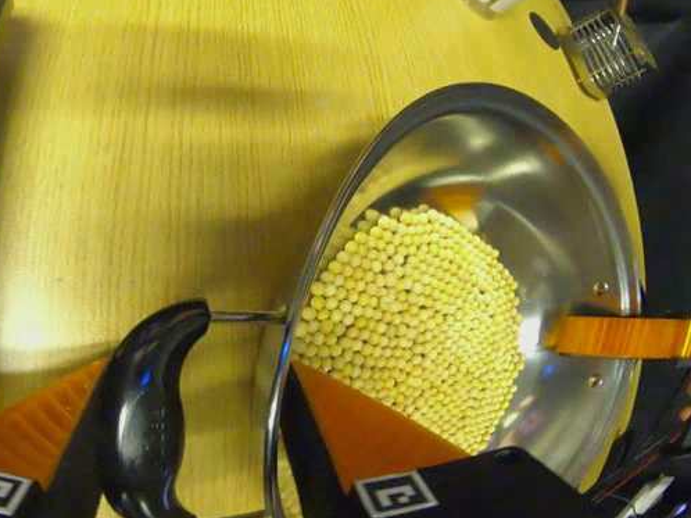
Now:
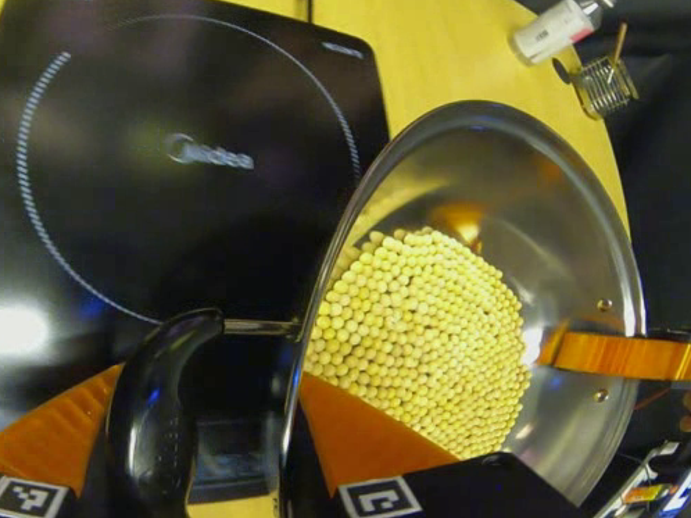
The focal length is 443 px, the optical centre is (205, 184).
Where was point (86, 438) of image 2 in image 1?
on the gripper
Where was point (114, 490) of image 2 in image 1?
on the gripper
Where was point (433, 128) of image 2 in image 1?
moved
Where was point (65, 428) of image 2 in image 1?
on the gripper
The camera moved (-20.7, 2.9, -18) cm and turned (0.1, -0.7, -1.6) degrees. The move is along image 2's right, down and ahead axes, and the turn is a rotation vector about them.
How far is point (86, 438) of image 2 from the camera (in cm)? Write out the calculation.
In image 1: it moves with the camera, so can't triangulate
Depth by eye ≈ 8.8 cm
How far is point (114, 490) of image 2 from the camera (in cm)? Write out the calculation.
In image 1: it moves with the camera, so can't triangulate
Depth by eye ≈ 7.3 cm
